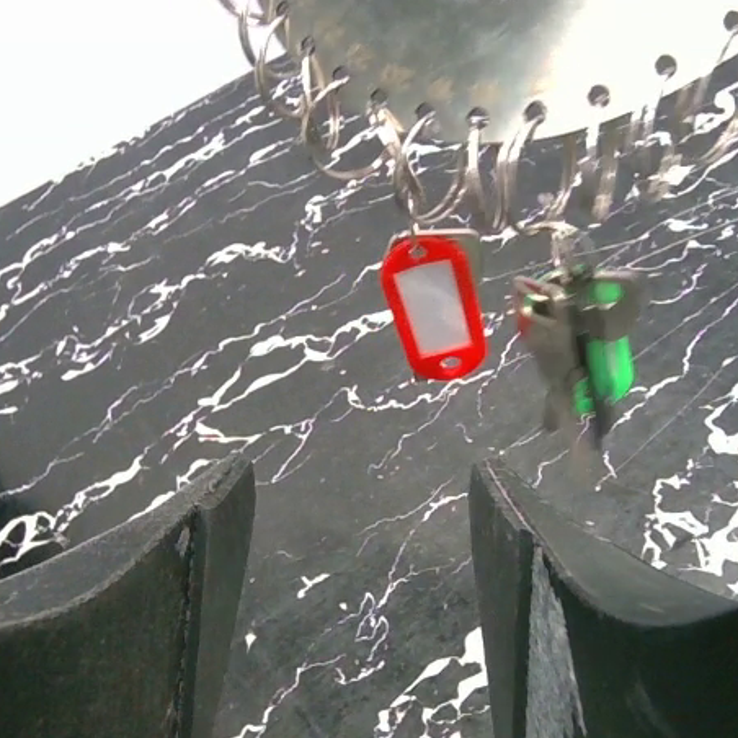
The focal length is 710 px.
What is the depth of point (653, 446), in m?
0.318
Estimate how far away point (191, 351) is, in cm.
43.5
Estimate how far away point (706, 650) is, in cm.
4.6
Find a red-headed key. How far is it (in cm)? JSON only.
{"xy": [430, 271], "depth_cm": 16.5}
